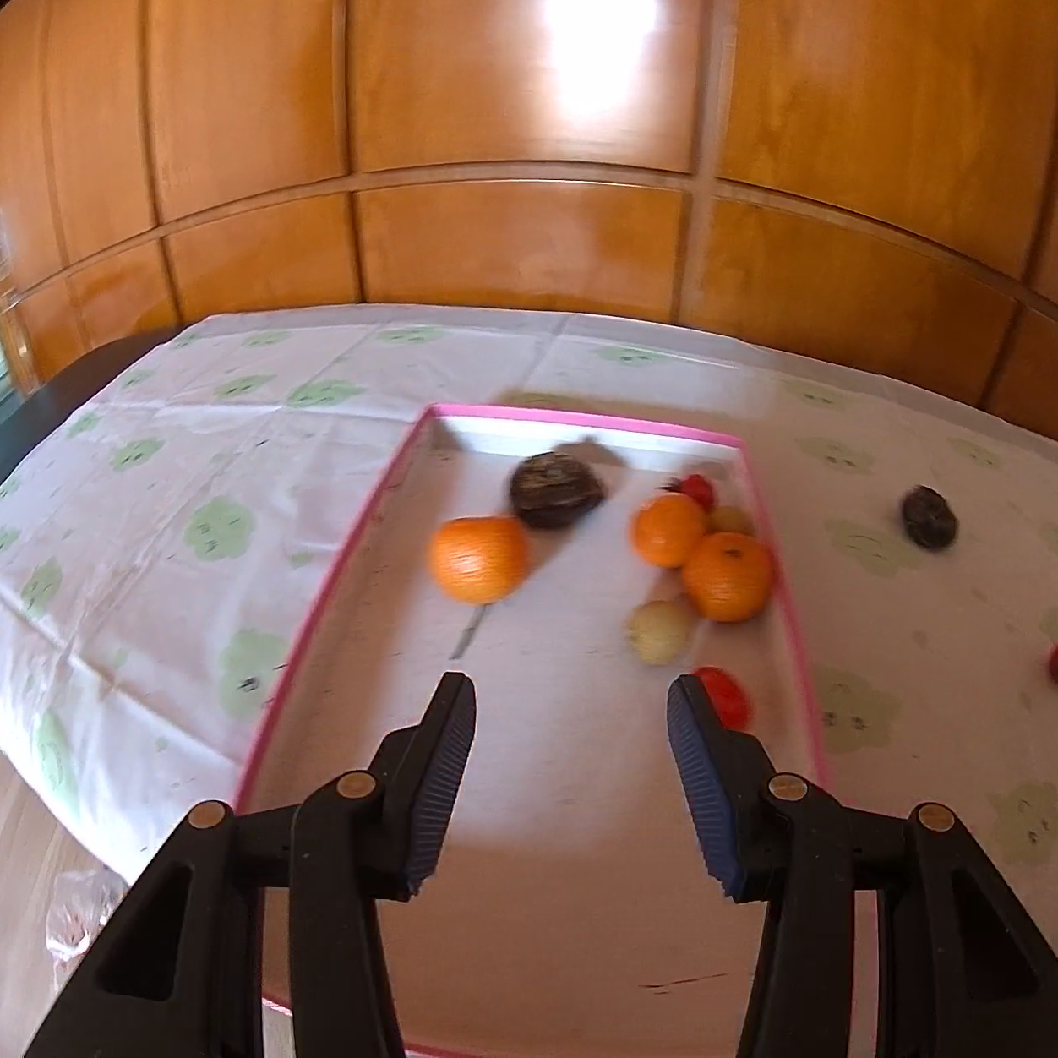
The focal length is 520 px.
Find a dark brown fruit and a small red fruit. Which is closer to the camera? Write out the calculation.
Dark brown fruit: pixel (552, 491), depth ≈ 24.9 cm
Small red fruit: pixel (730, 693), depth ≈ 17.6 cm
Comparison: 17.6 < 24.9
Closer: small red fruit
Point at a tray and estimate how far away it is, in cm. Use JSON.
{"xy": [570, 926], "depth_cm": 13.4}
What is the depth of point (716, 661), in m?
0.211
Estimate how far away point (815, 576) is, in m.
0.256
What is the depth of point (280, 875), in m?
0.061
